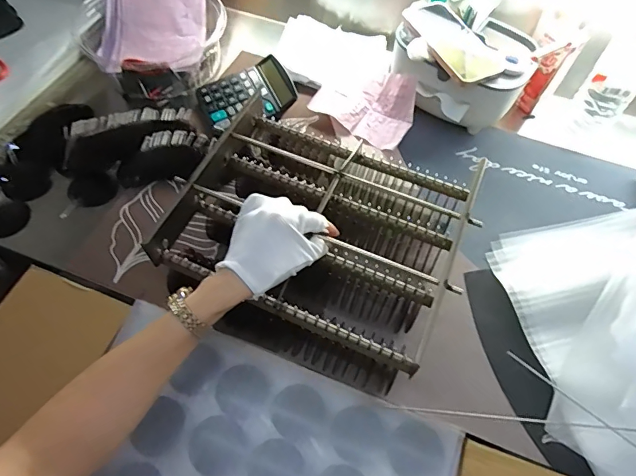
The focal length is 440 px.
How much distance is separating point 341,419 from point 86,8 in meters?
0.729

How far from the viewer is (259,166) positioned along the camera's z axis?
557mm

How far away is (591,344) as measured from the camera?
0.495 m

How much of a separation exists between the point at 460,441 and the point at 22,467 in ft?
1.329

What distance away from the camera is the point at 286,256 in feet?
1.398

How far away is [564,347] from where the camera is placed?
0.510 m

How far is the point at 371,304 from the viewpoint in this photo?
52.8 cm

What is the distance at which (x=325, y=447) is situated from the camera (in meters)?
0.485

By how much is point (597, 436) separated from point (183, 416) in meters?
0.444

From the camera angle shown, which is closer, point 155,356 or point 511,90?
point 155,356

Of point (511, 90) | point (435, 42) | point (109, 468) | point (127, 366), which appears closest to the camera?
point (127, 366)

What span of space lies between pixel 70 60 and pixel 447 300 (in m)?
0.698

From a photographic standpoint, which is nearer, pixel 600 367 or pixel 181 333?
pixel 181 333

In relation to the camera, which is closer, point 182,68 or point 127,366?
point 127,366

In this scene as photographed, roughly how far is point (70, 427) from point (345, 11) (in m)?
0.772

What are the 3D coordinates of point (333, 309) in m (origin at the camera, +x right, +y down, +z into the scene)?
(0.019, 0.087, 0.542)

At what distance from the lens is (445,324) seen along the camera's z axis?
540mm

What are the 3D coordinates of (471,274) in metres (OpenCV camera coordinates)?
(0.198, 0.047, 0.571)

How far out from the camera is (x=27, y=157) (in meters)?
0.656

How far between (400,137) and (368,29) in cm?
28.7

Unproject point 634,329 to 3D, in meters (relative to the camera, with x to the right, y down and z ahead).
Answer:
(0.341, 0.099, 0.479)

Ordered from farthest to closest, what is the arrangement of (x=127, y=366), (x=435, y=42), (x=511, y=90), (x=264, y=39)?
(x=264, y=39) → (x=435, y=42) → (x=511, y=90) → (x=127, y=366)

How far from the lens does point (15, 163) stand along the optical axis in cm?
65.0
